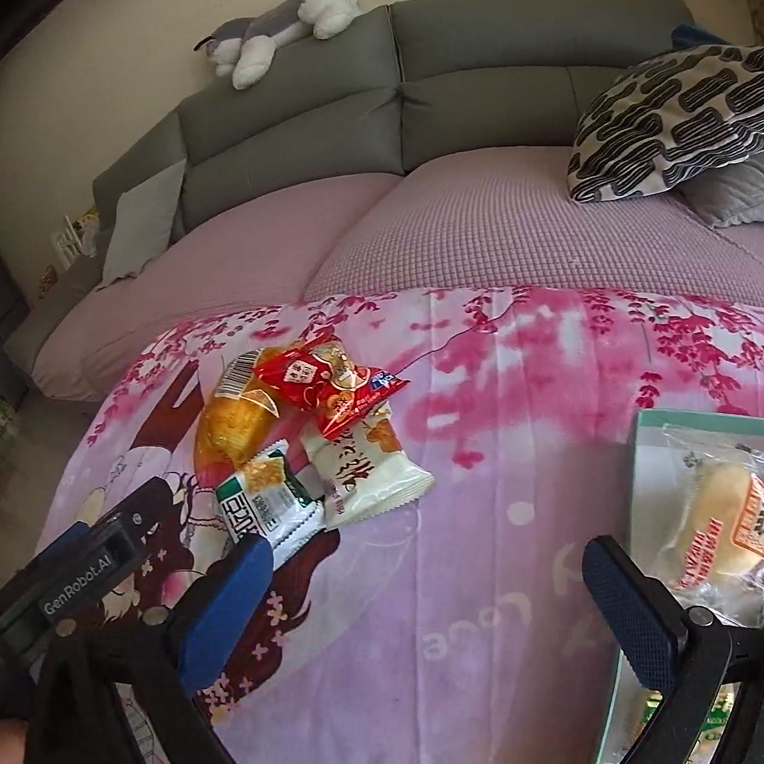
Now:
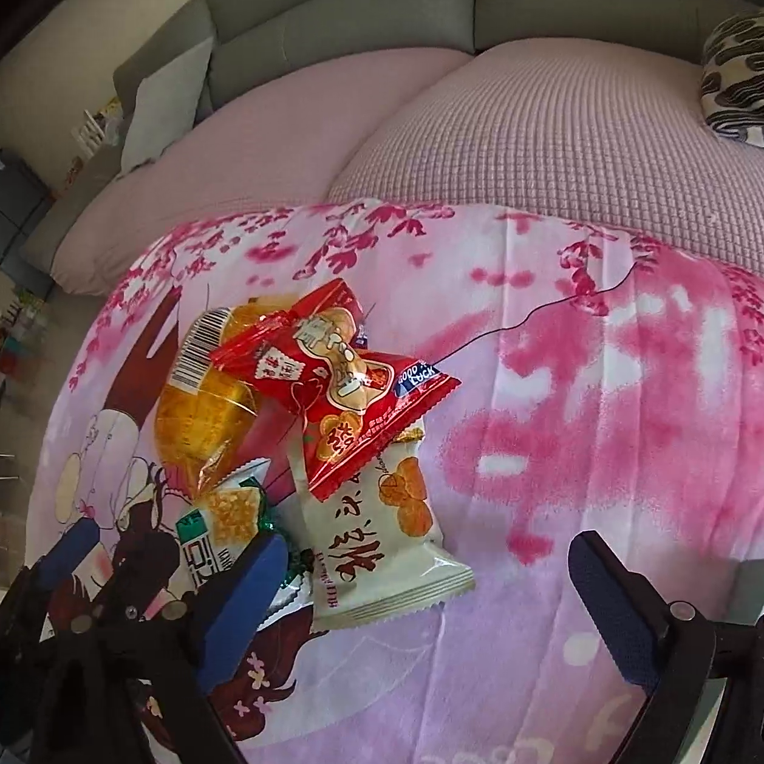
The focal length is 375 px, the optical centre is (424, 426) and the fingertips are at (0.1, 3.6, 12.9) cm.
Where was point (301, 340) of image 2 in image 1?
[314, 354]
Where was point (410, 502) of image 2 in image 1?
[386, 437]
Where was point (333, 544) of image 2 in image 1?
[339, 472]
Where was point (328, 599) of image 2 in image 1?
[337, 509]
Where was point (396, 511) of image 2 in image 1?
[378, 443]
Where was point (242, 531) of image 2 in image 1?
[272, 480]
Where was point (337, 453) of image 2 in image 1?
[339, 414]
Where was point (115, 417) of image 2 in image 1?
[144, 450]
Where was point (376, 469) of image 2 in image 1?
[363, 427]
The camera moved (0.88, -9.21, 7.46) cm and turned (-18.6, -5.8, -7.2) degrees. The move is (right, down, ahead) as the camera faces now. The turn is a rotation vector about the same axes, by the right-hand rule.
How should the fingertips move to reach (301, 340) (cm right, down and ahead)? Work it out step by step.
In image 1: (314, 354)
Lens distortion: small
With the camera's turn undone = (314, 354) rotated by (18.6, 5.8, 7.2) degrees = (362, 205)
Disparity in y = 205 − 340 = -135 px
Pixels from centre = 205 − 426 = -221 px
Depth = (focal length × move down − pixels from centre × move ahead) ÷ disparity = (375 × (-9.21) − (-221) × 7.46) ÷ (-135) = (-3453.75 − (-1648.66)) ÷ (-135) = -1805.09 ÷ (-135) = 13.4 cm
Right of the camera ≈ -4.6 cm
Down from the camera ≈ -3.3 cm
From the fingertips = (right, down, depth) − fingertips = (-4.6, -3.3, 13.4) − (0.1, 3.6, 12.9) = (-4.7, -6.9, 0.5) cm
If I closed now, would that point be between the fingertips? no
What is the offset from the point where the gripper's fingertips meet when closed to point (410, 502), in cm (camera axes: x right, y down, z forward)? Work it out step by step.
In image 1: (386, 437)
Lens distortion: small
With the camera's turn undone = (386, 437) rotated by (18.6, 5.8, 7.2) degrees = (430, 310)
Disparity in y = 310 − 502 = -192 px
Pixels from centre = 310 − 426 = -116 px
Depth = (focal length × move down − pixels from centre × move ahead) ÷ disparity = (375 × (-9.21) − (-116) × 7.46) ÷ (-192) = (-3453.75 − (-865.36)) ÷ (-192) = -2588.39 ÷ (-192) = 13.5 cm
Right of the camera = (x − centre x) × depth ÷ focal length = (410 − 424) × 13.5 ÷ 375 = -0.5 cm
Down from the camera = (y − centre y) × depth ÷ focal length = (502 − 426) × 13.5 ÷ 375 = 2.7 cm
From the fingertips = (right, down, depth) − fingertips = (-0.5, 2.7, 13.5) − (0.1, 3.6, 12.9) = (-0.6, -0.9, 0.6) cm
If I closed now, would that point be between the fingertips? maybe
